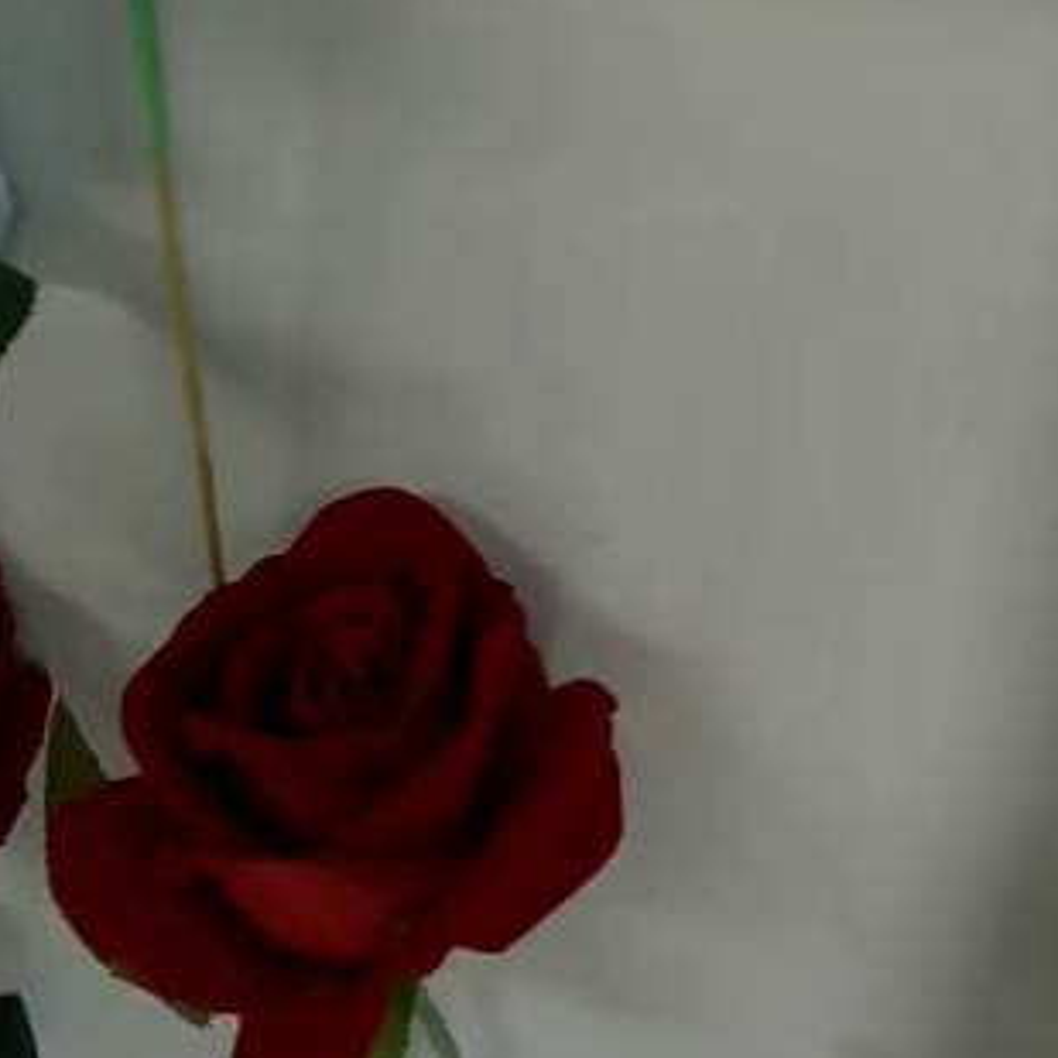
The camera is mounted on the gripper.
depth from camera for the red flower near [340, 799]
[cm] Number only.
21.2
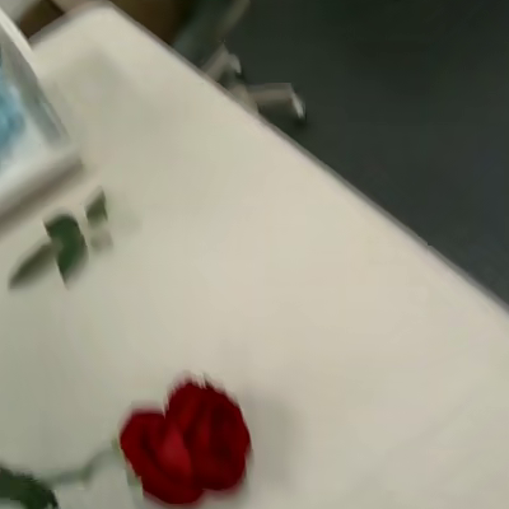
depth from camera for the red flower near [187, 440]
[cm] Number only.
33.4
